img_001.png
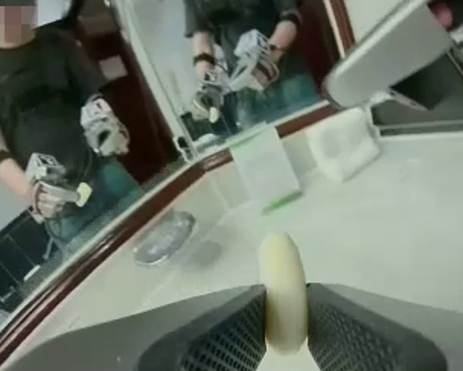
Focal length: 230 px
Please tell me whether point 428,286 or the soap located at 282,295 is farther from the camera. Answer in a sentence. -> Between point 428,286 and the soap located at 282,295, the one lying at greater depth is point 428,286.
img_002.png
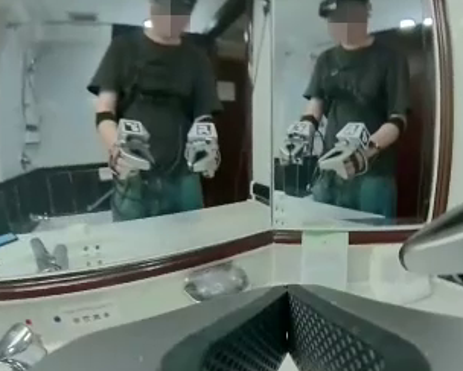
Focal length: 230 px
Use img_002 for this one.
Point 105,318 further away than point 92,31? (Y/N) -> N
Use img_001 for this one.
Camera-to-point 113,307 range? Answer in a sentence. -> Relative to the camera, point 113,307 sits at a depth of 33.7 cm.
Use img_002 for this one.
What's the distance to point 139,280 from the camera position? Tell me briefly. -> The z-distance from the camera to point 139,280 is 37.1 cm.
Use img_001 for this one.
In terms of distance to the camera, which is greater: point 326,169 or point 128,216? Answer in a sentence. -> Of the pair point 326,169 and point 128,216, the one farther out is point 326,169.
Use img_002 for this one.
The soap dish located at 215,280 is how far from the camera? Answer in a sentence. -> The photo places the soap dish located at 215,280 at a depth of 39.3 cm.
